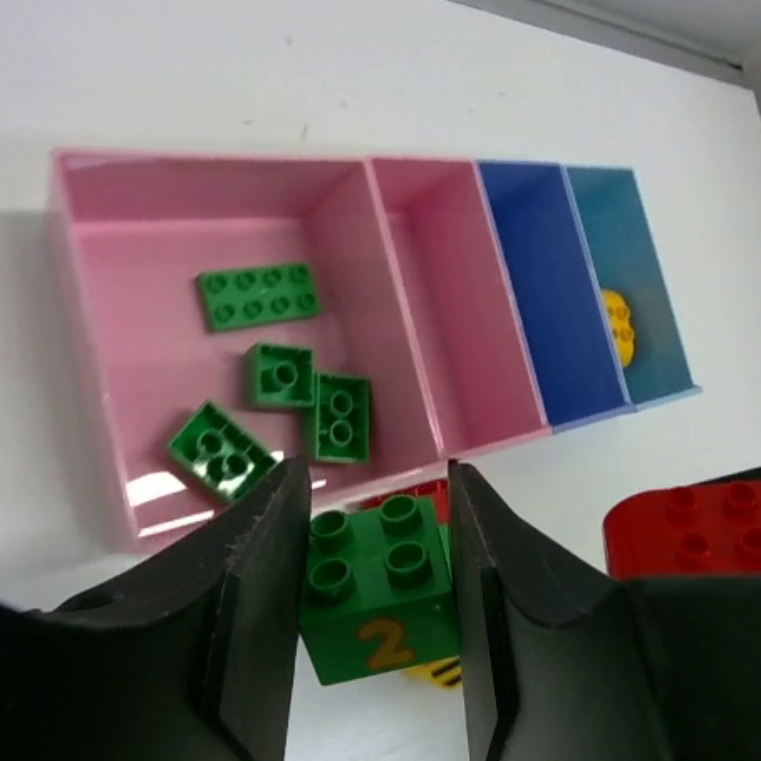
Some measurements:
(1) After a horizontal flip of the picture, would the small green brick seen at <377, 612> sit further to the right or left than the red lego seen at <758, 527>?
Solution: right
(2) Suppose a straight sweep across the picture passes the red lego seen at <758, 527> and then the small green brick seen at <377, 612>. Does it end on the right or left side?
Solution: left
